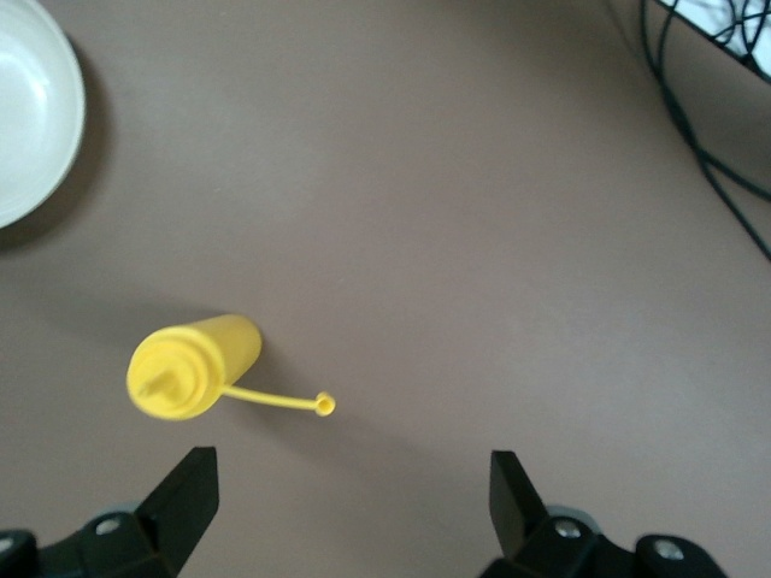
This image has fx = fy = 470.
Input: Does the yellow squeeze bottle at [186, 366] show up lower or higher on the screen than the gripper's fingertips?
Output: higher
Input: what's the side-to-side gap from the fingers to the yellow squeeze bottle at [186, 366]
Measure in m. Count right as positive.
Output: -0.087
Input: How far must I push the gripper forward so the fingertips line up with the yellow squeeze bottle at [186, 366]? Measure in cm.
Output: 6.5
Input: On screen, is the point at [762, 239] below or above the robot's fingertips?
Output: above
